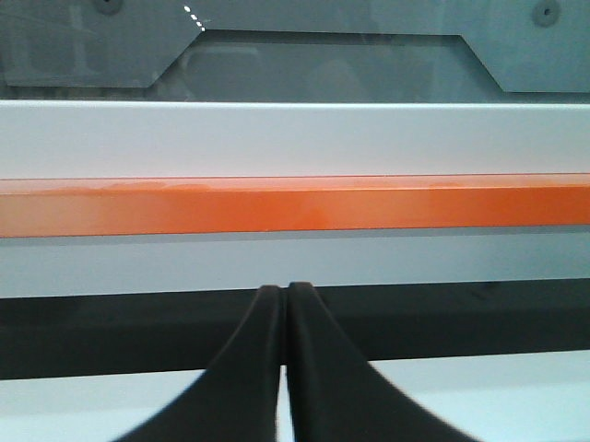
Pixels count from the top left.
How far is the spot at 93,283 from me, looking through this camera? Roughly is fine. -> 24 centimeters
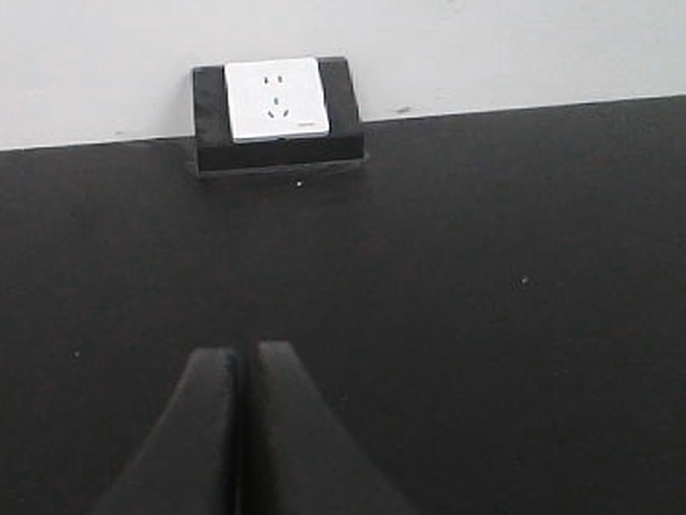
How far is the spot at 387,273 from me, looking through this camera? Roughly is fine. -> 63 centimeters
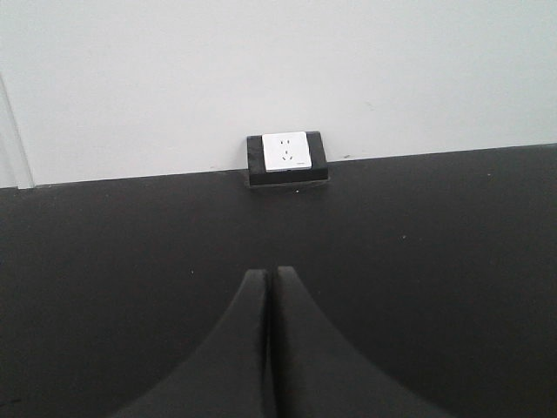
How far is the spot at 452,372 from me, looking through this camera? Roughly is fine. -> 39 centimeters
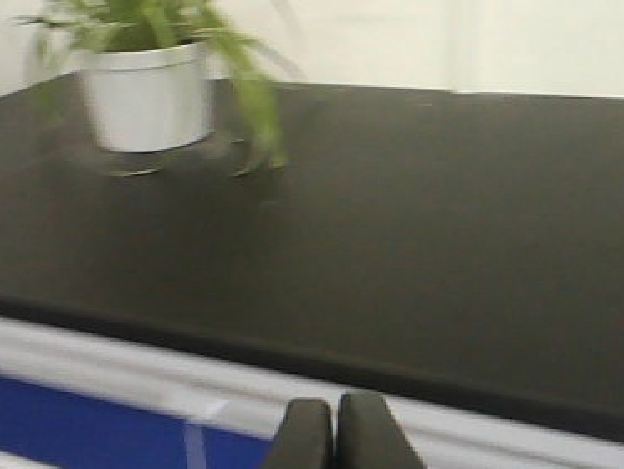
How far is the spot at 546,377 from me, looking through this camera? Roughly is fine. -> 51 centimeters
